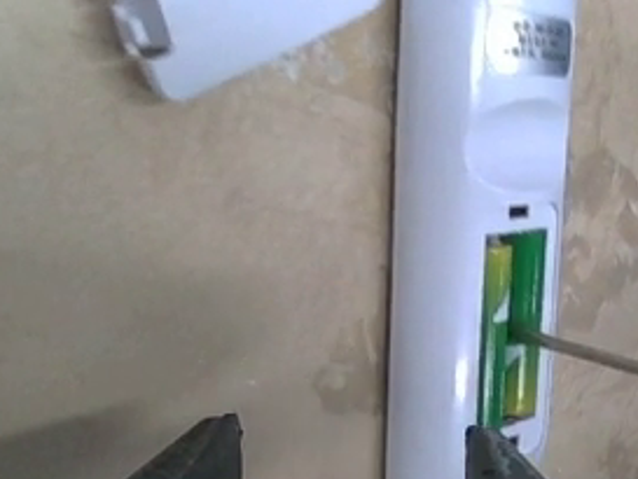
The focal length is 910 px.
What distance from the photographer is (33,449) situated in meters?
0.153

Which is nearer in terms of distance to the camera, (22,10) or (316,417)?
(22,10)

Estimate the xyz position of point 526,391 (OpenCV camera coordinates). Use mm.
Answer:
(48, 35, 207)

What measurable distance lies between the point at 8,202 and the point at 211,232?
38 millimetres

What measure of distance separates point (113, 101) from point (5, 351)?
0.044 metres

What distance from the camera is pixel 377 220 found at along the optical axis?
0.196 meters

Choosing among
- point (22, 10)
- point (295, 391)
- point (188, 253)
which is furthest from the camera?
point (295, 391)

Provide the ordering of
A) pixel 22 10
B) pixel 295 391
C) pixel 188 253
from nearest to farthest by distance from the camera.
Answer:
pixel 22 10 < pixel 188 253 < pixel 295 391

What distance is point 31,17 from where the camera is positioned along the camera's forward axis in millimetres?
144

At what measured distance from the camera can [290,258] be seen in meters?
0.182

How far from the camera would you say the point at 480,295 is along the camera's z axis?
0.192 m

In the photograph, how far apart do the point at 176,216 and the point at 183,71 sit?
2.7cm

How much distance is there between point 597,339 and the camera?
0.851 ft

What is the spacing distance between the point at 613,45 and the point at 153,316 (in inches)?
5.93

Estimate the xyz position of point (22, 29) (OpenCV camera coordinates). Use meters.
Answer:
(-0.044, -0.031, 0.143)

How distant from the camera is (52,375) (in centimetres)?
15.3

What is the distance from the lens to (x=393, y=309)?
0.198m

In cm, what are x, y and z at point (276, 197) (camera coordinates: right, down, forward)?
(-0.8, -0.8, 17.8)

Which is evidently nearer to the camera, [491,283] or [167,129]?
[167,129]

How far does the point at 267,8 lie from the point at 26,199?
0.172ft

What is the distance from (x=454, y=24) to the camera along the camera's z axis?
181 millimetres

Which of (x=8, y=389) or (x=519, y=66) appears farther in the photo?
(x=519, y=66)

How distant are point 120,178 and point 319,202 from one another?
0.143ft
